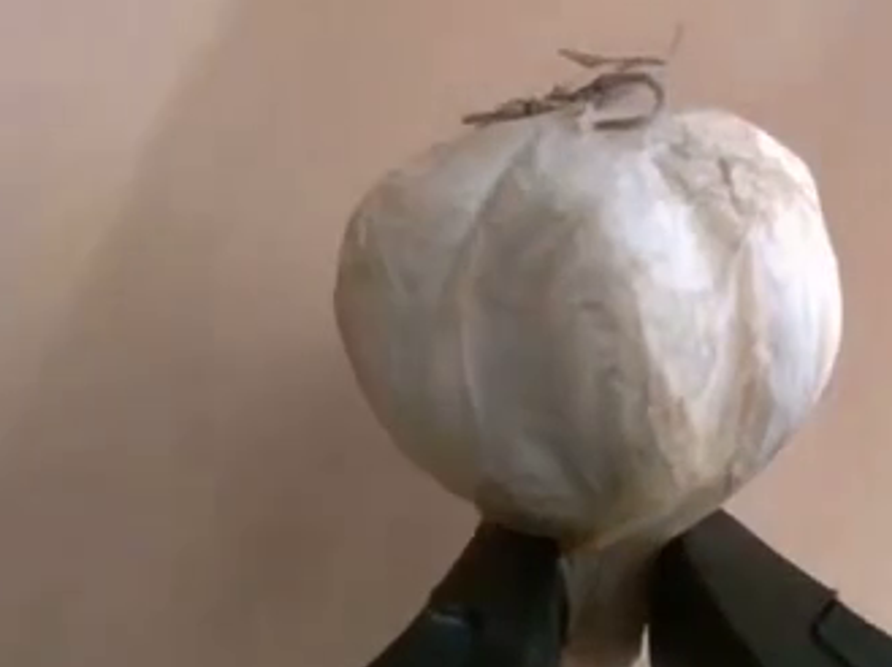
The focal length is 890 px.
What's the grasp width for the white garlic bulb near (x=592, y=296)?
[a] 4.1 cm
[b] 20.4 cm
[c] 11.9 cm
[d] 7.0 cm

[a]

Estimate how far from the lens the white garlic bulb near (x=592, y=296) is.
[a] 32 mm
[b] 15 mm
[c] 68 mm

[c]

